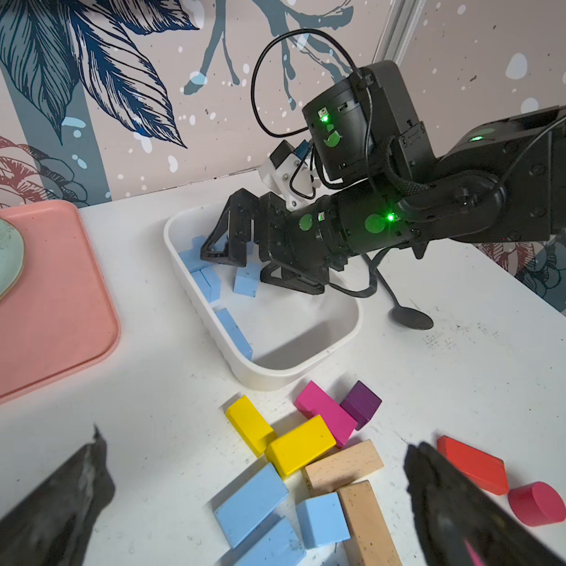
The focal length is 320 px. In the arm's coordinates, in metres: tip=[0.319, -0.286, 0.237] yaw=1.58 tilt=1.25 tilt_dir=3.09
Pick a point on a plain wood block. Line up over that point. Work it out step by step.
Plain wood block: pixel (354, 462)
Where the gripper would land: (208, 551)
Error right in the picture: about 0.130 m
Error up in the picture: about 0.060 m
Picture right, in the arm's axes = (cos(yaw), sin(yaw)) = (cos(1.58), sin(1.58)) = (-0.009, 1.000)
Picture up, in the arm's axes = (-sin(yaw), cos(yaw)) = (-1.000, -0.009)
Move = error right * picture right + error up * picture up = 0.130 * (-0.009, 1.000) + 0.060 * (-1.000, -0.009) = (-0.061, 0.129) m
New position = tip + move = (0.319, -0.286) + (-0.061, 0.129) = (0.258, -0.157) m
Length of the move = sqrt((-0.061)^2 + 0.129^2) = 0.143 m
Lined up before moving (within 0.02 m)? 0.143 >= 0.02, so no
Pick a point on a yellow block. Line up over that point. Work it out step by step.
Yellow block: pixel (307, 441)
Where the gripper would land: (208, 551)
Error right in the picture: about 0.082 m
Error up in the picture: about 0.071 m
Picture right, in the arm's axes = (cos(yaw), sin(yaw)) = (cos(1.58), sin(1.58)) = (-0.009, 1.000)
Picture up, in the arm's axes = (-sin(yaw), cos(yaw)) = (-1.000, -0.009)
Move = error right * picture right + error up * picture up = 0.082 * (-0.009, 1.000) + 0.071 * (-1.000, -0.009) = (-0.072, 0.081) m
New position = tip + move = (0.319, -0.286) + (-0.072, 0.081) = (0.247, -0.205) m
Length of the move = sqrt((-0.072)^2 + 0.081^2) = 0.108 m
Lined up before moving (within 0.02 m)? 0.108 >= 0.02, so no
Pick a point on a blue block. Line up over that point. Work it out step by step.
Blue block: pixel (263, 492)
Where the gripper would land: (208, 551)
Error right in the picture: about 0.041 m
Error up in the picture: about 0.036 m
Picture right, in the arm's axes = (cos(yaw), sin(yaw)) = (cos(1.58), sin(1.58)) = (-0.009, 1.000)
Picture up, in the arm's axes = (-sin(yaw), cos(yaw)) = (-1.000, -0.009)
Move = error right * picture right + error up * picture up = 0.041 * (-0.009, 1.000) + 0.036 * (-1.000, -0.009) = (-0.036, 0.041) m
New position = tip + move = (0.319, -0.286) + (-0.036, 0.041) = (0.283, -0.245) m
Length of the move = sqrt((-0.036)^2 + 0.041^2) = 0.055 m
Lined up before moving (within 0.02 m)? 0.055 >= 0.02, so no
